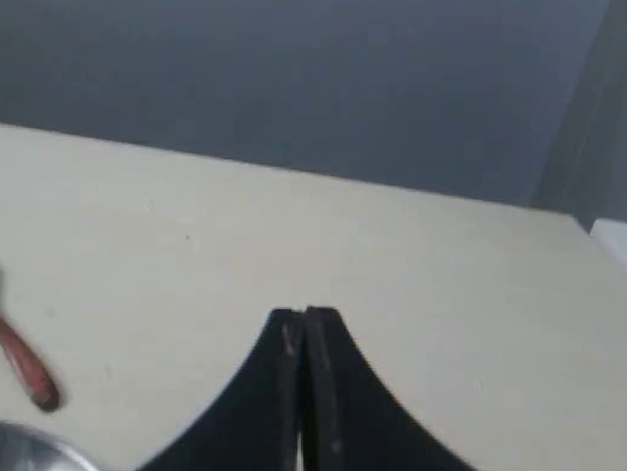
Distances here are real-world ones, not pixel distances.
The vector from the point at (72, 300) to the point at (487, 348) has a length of 31.8 cm.
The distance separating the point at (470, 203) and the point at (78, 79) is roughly 57.4 cm.
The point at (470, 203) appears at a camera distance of 70.5 cm.
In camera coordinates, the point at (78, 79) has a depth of 84.1 cm.
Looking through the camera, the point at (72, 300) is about 43.7 cm away.
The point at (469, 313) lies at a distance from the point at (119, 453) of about 30.1 cm.
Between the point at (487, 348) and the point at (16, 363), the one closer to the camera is the point at (16, 363).
